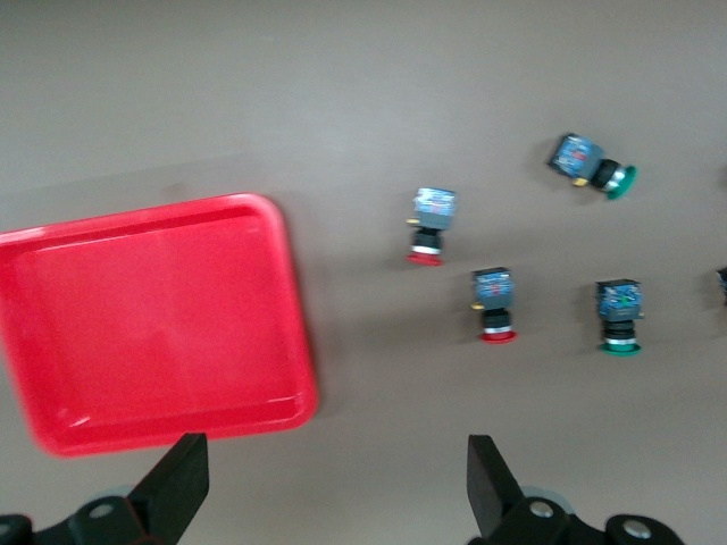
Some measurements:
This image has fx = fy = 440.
- Where is the red tray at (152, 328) left-right relative to the gripper fingers, and how far?
Options: left: 23.4 centimeters | right: 23.4 centimeters
- left: 23.4 centimeters
- Going 20 centimeters along the direction the fingers point: short of the red tray still?
Options: Yes | No
- Yes
